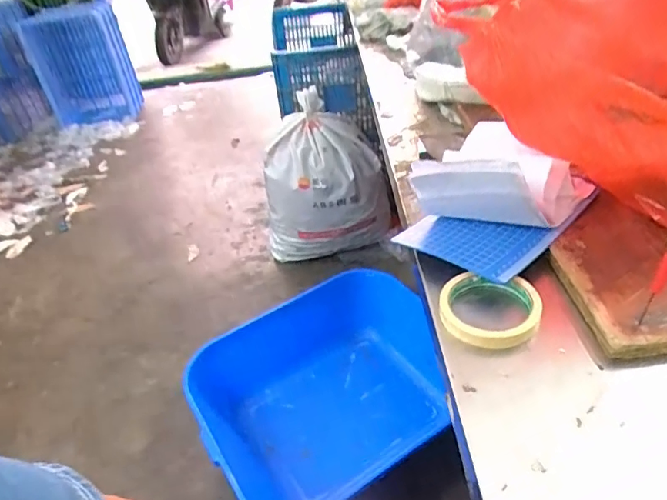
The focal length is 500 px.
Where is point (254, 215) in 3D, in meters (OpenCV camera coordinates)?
(-0.333, -0.148, 2.126)

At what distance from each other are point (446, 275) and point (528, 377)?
0.476ft

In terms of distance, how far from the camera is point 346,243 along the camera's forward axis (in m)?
1.696

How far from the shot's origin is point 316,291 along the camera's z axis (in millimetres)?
1367

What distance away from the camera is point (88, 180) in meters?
2.340

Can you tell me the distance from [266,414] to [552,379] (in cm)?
102.9

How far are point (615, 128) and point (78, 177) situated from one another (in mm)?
2424

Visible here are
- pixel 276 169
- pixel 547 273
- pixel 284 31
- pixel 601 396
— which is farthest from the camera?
pixel 284 31

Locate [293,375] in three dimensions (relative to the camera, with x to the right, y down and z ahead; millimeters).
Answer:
(-109, 339, 1362)

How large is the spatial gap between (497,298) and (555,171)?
14.5cm

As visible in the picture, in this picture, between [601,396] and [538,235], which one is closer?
[601,396]

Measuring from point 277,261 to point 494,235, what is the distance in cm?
127.0

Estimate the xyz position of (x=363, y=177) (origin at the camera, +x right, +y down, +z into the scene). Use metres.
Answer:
(0.092, -0.219, 1.514)

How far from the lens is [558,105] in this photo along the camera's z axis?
53.3cm

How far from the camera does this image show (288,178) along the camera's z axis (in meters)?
1.473

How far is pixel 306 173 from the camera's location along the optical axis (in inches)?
57.84

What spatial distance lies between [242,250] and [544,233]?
4.724 feet

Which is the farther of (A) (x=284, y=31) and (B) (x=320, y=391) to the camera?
(A) (x=284, y=31)

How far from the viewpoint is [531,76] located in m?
0.504

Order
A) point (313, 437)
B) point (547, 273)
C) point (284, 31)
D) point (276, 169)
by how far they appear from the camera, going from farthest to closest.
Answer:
point (284, 31) → point (276, 169) → point (313, 437) → point (547, 273)

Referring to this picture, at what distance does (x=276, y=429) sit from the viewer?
4.317ft

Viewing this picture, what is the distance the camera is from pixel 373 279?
1.429 m

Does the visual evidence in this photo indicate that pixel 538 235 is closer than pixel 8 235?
Yes
